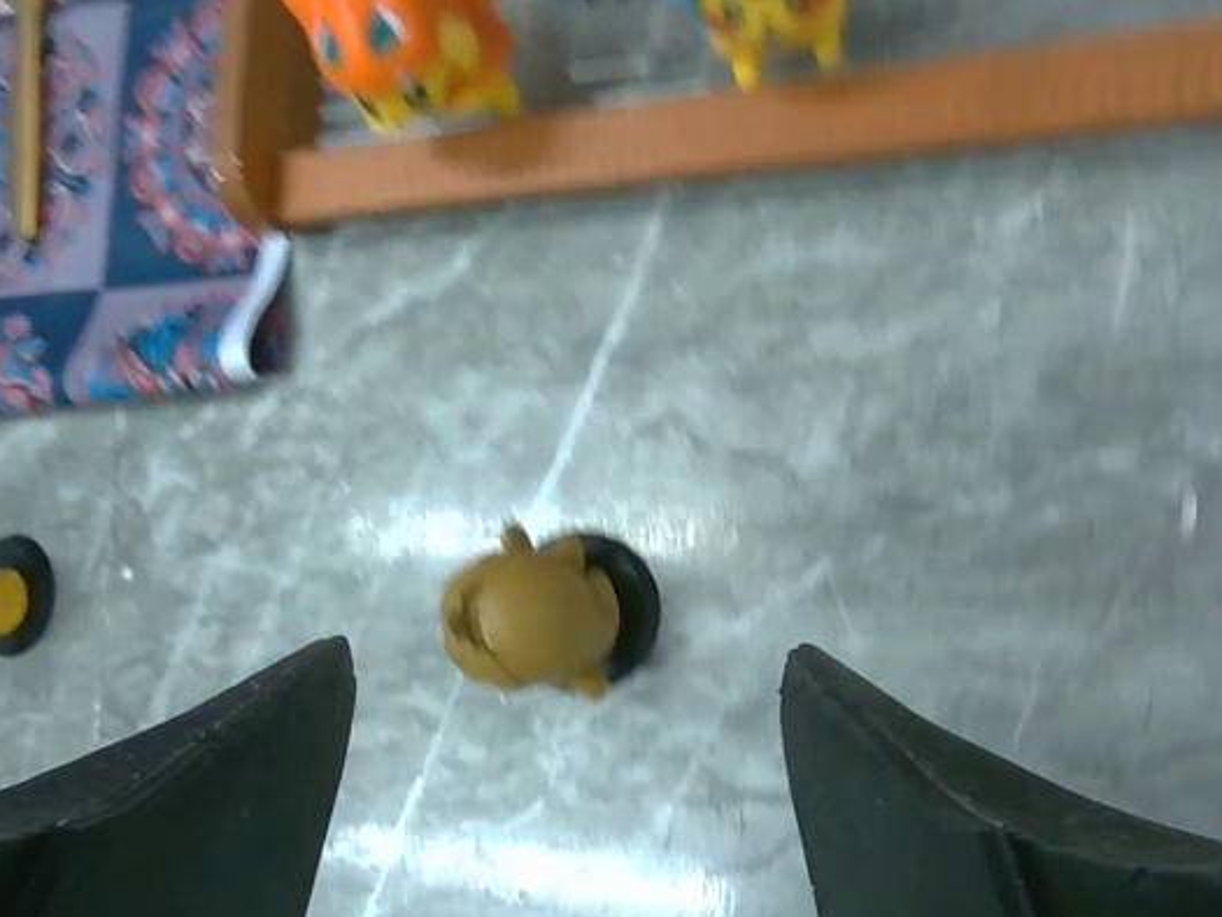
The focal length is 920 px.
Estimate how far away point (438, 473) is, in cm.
28.5
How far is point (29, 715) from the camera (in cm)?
34.0
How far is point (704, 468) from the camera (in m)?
0.255
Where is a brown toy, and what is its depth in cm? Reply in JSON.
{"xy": [566, 613], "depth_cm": 21.7}
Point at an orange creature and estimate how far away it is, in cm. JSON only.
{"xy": [413, 57], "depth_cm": 21.7}
